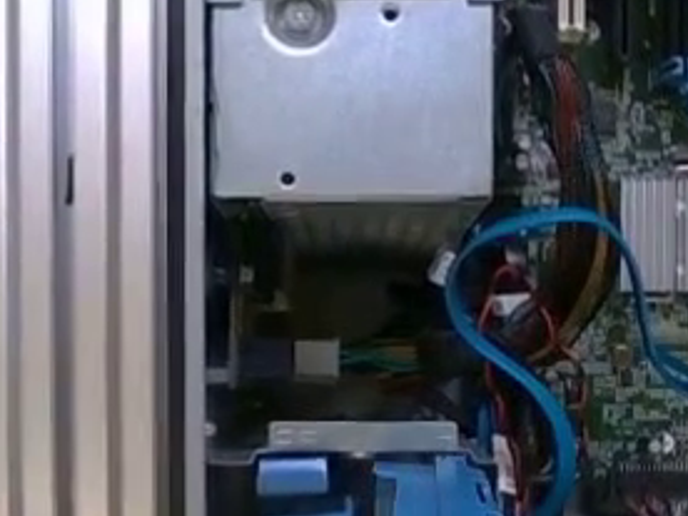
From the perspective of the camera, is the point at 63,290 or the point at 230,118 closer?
the point at 230,118

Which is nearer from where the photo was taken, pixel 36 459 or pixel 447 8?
pixel 447 8

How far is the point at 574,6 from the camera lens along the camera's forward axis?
36.3 cm

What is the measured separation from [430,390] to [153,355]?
123 mm

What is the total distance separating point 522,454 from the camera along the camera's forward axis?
30.8cm

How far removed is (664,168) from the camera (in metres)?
0.369

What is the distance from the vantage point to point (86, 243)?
0.391 meters

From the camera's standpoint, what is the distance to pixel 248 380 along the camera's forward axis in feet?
0.795

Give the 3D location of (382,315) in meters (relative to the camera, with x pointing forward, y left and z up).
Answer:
(0.356, -0.014, -0.021)

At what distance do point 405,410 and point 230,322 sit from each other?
0.092m

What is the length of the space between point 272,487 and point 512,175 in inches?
6.62

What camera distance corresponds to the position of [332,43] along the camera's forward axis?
0.740 feet

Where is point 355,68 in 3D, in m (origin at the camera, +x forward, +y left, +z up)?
(0.225, -0.003, 0.041)

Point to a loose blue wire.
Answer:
(544,220)

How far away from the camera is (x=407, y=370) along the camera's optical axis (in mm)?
309

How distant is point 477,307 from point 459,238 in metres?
0.044

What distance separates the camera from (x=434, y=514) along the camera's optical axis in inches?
7.18

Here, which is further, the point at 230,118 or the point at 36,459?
the point at 36,459
